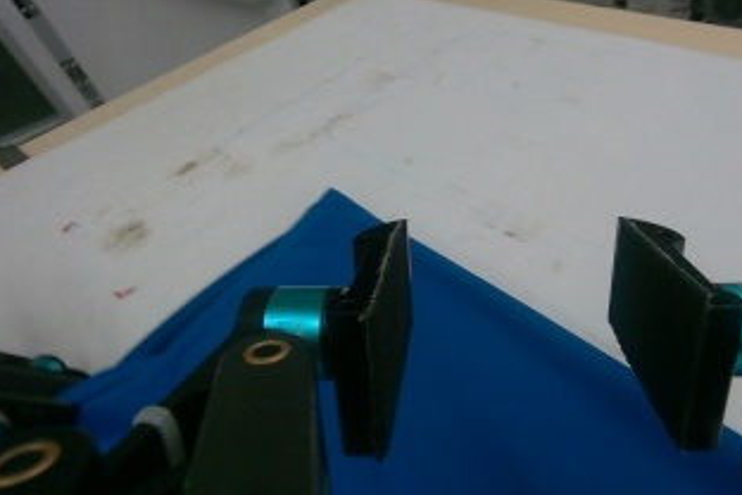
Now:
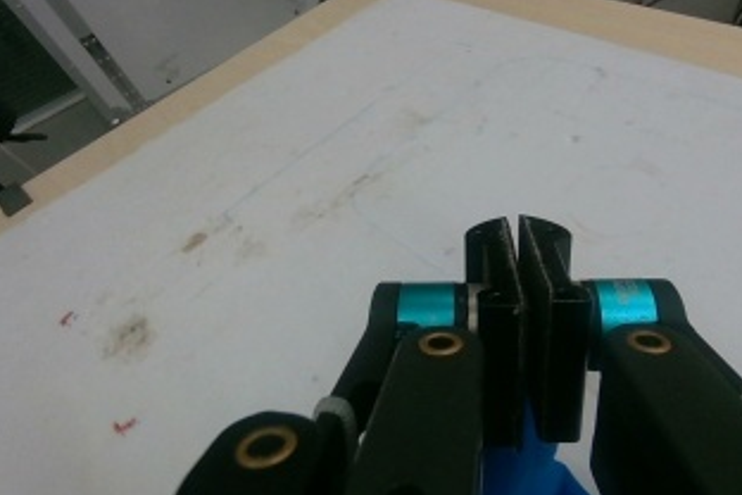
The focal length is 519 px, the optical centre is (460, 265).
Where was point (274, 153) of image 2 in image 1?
[259, 105]
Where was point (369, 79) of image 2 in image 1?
[344, 53]
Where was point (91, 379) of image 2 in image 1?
[93, 265]
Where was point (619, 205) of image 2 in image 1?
[547, 124]
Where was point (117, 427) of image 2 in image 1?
[118, 294]
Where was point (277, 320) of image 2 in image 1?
[260, 214]
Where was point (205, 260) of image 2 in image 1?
[197, 179]
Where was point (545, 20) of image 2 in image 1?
[494, 9]
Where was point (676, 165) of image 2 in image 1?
[593, 97]
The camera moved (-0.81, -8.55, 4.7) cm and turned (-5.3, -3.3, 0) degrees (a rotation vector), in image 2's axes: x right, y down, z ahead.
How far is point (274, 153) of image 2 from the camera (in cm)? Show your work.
In image 1: (259, 105)
Lens distortion: small
Corrected for the turn = (259, 105) rotated by (5.3, 3.3, 0) degrees = (287, 55)
Parallax in y = 55 - 153 = -98 px
Pixels from centre = 55 - 265 = -210 px
Depth = (focal length * move down - pixels from centre * move ahead) / parallax = (519 * (-8.55) - (-210) * 4.7) / (-98) = (-4437.45 - (-987)) / (-98) = -3450.45 / (-98) = 35.2 cm
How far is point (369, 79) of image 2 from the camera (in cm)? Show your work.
In image 1: (344, 53)
Lens distortion: small
Corrected for the turn = (344, 53) rotated by (5.3, 3.3, 0) degrees = (371, -3)
Parallax in y = -3 - 79 = -82 px
Pixels from centre = -3 - 265 = -268 px
Depth = (focal length * move down - pixels from centre * move ahead) / parallax = (519 * (-8.55) - (-268) * 4.7) / (-82) = (-4437.45 - (-1259.6)) / (-82) = -3177.85 / (-82) = 38.8 cm
